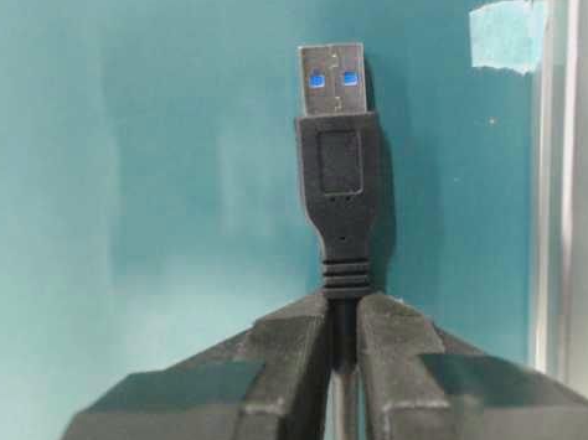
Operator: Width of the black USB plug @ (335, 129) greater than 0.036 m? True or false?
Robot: false
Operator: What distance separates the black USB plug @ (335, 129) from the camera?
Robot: 15.2 cm
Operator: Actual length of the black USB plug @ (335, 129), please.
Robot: 4.8 cm
